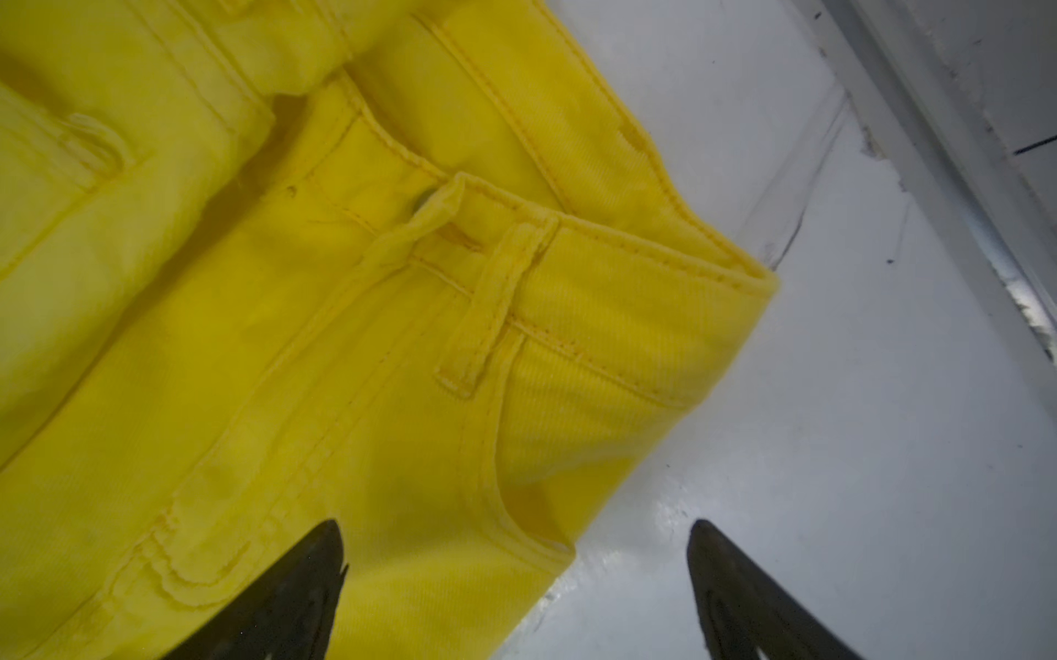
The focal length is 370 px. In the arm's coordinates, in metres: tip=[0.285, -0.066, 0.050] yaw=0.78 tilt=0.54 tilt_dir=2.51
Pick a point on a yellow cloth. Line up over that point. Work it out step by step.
Yellow cloth: pixel (394, 328)
Where the gripper would land: (518, 486)
Error right in the image ≈ -0.038 m
Error up in the image ≈ 0.051 m
Image right, in the arm's axes = (cos(yaw), sin(yaw)) = (cos(0.78), sin(0.78)) = (0.711, 0.703)
Image up, in the arm's axes = (-sin(yaw), cos(yaw)) = (-0.703, 0.711)
Move = error right * image right + error up * image up = -0.038 * (0.711, 0.703) + 0.051 * (-0.703, 0.711) = (-0.063, 0.010) m
New position = tip + move = (0.285, -0.066) + (-0.063, 0.010) = (0.222, -0.056) m
Distance to move = sqrt((-0.063)^2 + 0.010^2) = 0.064 m
Lined up already (within 0.02 m)? 0.064 >= 0.02, so no
